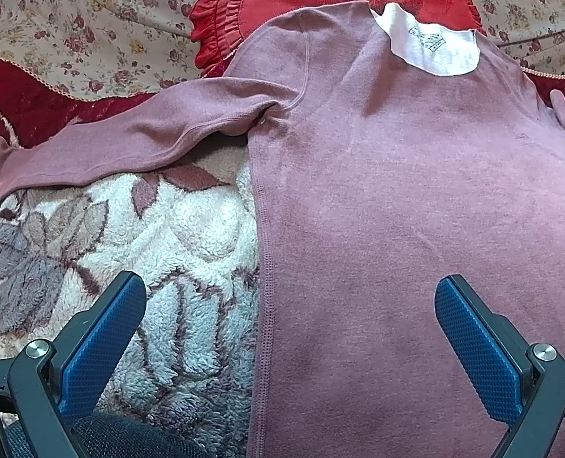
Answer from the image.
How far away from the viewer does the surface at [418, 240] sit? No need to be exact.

22 cm

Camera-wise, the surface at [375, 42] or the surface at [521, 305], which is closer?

The surface at [521, 305]

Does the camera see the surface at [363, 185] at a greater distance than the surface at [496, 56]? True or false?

False

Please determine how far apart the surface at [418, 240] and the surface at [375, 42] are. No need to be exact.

22 cm

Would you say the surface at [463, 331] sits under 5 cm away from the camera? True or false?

False

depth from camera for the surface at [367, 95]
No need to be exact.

30 cm

